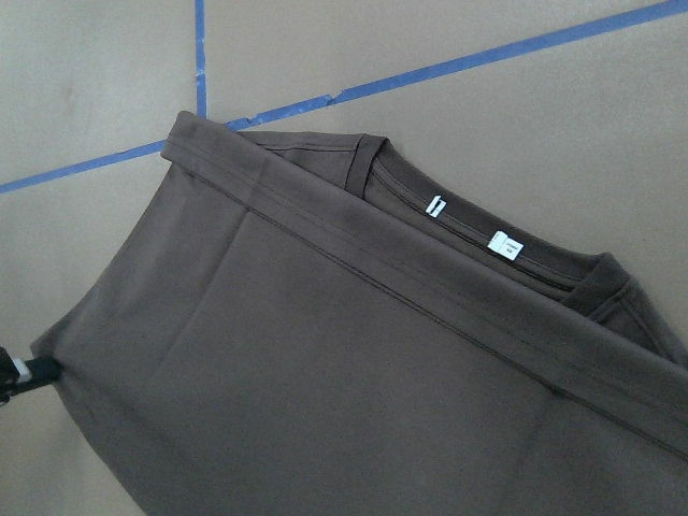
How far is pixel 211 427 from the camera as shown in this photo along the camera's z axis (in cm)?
37.6

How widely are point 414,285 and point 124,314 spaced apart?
0.256 m

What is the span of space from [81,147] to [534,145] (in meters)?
0.430

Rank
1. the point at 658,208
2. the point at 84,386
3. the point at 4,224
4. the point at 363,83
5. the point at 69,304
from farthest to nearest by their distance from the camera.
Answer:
1. the point at 4,224
2. the point at 69,304
3. the point at 84,386
4. the point at 363,83
5. the point at 658,208

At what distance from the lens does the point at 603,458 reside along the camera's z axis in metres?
0.285

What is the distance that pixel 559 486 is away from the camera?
0.289m

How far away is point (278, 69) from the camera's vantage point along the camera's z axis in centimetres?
41.7

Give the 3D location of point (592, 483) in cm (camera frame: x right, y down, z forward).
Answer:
(14.2, 13.0, 28.4)

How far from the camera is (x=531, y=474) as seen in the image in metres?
0.296

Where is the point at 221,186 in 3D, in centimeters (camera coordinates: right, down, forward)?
(-10.4, -5.9, 41.7)

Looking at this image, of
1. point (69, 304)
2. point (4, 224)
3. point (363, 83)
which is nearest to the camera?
point (363, 83)

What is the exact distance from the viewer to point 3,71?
0.577 metres

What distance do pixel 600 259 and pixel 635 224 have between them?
0.030 metres

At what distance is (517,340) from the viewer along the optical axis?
31.0 cm

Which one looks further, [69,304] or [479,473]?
[69,304]

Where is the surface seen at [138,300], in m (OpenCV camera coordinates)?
(-0.180, 0.038, 0.432)

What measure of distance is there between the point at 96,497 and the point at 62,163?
32.2 cm

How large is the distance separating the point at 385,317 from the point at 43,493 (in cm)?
36.7

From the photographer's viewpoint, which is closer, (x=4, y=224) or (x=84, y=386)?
(x=84, y=386)

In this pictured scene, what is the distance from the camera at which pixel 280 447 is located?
355 millimetres

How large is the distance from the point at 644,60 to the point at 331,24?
22.9 centimetres

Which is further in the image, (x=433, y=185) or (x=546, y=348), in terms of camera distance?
(x=433, y=185)

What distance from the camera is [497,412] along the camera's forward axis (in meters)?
0.309
